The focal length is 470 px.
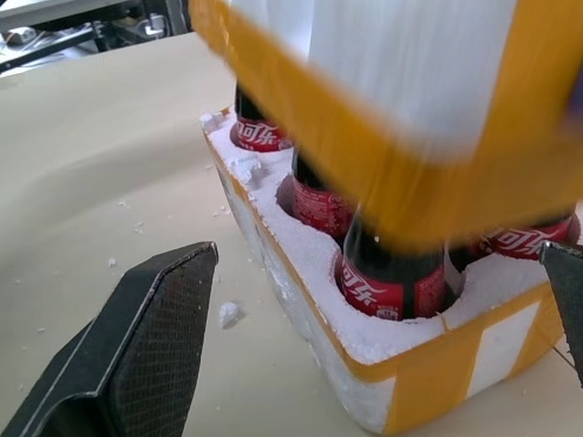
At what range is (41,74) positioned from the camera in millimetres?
737

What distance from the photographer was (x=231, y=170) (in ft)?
1.039

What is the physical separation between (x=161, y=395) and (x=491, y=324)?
19.0cm

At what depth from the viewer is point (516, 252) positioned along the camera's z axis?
0.232 metres

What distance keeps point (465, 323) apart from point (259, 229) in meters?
0.142

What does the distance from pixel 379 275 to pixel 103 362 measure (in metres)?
0.160

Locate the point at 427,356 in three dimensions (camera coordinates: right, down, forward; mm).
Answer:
(63, 63, 210)

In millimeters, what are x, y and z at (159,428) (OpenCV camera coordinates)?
(-20, 31, 69)

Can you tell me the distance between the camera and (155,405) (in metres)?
0.068

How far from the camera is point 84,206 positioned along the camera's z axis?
465mm

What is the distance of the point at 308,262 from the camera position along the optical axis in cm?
24.7

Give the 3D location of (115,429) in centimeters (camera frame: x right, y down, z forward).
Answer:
(-2.3, 2.7, 6.0)

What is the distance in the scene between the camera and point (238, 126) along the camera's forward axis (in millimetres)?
344

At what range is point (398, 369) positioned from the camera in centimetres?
20.5

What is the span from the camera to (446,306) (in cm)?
22.5

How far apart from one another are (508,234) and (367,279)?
3.16 inches
